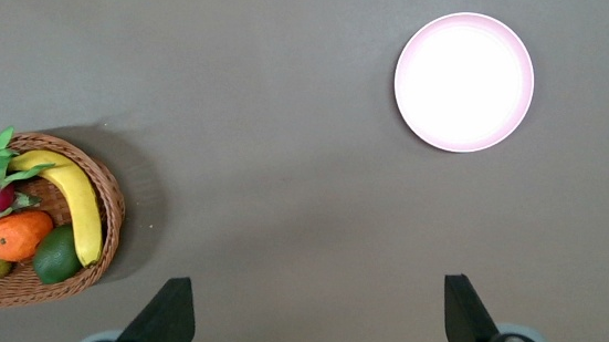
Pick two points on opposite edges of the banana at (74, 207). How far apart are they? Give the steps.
True size: about 16.2 cm
Endpoints: (32, 150), (102, 243)
Size in pixels = sqrt((102 - 32)^2 + (243 - 150)^2) = 116 px
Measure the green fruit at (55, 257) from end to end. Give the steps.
True size: about 6.7 cm
Endpoints: (49, 234), (61, 280)
Size in pixels = sqrt((61 - 49)^2 + (280 - 234)^2) = 48 px
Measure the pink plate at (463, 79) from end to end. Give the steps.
True size: about 19.5 cm
Endpoints: (464, 12), (464, 151)
Size in pixels = 151 - 12 = 139 px
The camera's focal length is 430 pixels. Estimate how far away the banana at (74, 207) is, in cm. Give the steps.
Depth = focal length * true size / size in pixels = 430 * 16.2 / 116 = 60.1 cm
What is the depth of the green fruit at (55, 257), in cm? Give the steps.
Depth = focal length * true size / size in pixels = 430 * 6.7 / 48 = 60.0 cm
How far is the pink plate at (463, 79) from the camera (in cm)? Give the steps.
Depth = focal length * true size / size in pixels = 430 * 19.5 / 139 = 60.3 cm
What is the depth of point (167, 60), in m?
0.636
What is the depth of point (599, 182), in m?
0.630
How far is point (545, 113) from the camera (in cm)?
62.4
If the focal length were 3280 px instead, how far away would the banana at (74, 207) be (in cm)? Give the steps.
Depth = focal length * true size / size in pixels = 3280 * 16.2 / 116 = 458.1 cm
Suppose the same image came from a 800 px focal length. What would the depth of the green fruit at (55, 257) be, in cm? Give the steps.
Depth = focal length * true size / size in pixels = 800 * 6.7 / 48 = 111.7 cm
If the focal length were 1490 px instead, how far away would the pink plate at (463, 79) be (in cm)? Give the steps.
Depth = focal length * true size / size in pixels = 1490 * 19.5 / 139 = 209.0 cm
